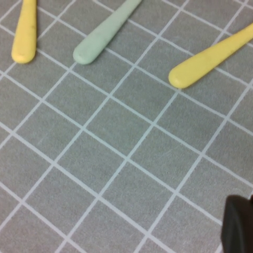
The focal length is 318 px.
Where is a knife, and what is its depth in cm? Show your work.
Position in the image: (24, 31)
Edge pixels: (15, 30), (36, 33)
Span in pixels = √((36 - 15)² + (33 - 30)²) = 21 px
Real span ≈ 2.0 cm
Distance = focal length × real span / span in pixels = 318 × 2.0 / 21 = 30.3 cm
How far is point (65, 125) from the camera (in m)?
0.275
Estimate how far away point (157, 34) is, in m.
0.302
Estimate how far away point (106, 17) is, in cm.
31.3
